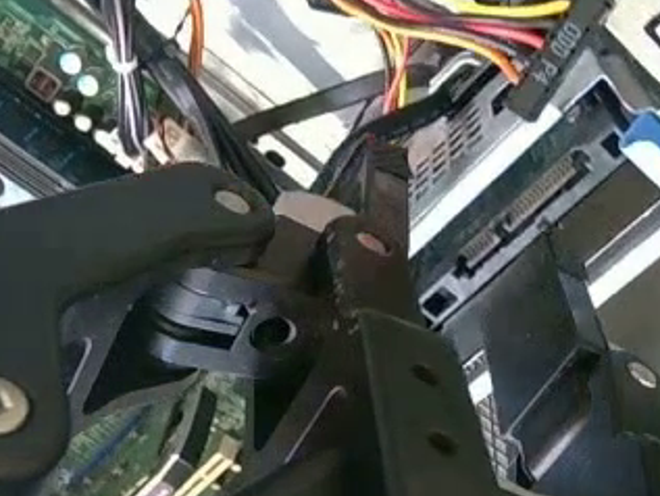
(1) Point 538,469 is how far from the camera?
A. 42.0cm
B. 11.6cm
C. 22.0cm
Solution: B.
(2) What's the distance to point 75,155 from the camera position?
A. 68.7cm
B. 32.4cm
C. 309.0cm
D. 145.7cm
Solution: B.
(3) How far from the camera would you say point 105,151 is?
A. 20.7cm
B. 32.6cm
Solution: B.
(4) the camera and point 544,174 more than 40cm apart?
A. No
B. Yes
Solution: A.
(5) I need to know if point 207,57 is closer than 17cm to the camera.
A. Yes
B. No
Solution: B.
